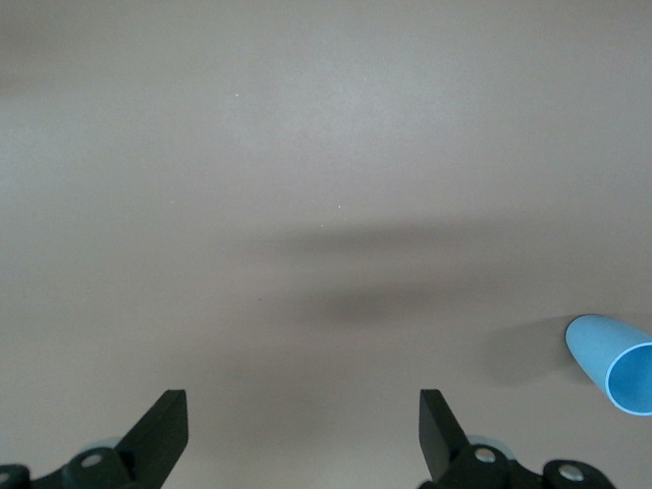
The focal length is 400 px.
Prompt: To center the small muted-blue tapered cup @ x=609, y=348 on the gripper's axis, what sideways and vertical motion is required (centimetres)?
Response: right 29.8 centimetres and down 6.1 centimetres

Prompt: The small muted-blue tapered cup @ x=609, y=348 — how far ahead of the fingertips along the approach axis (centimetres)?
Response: around 23.3 centimetres

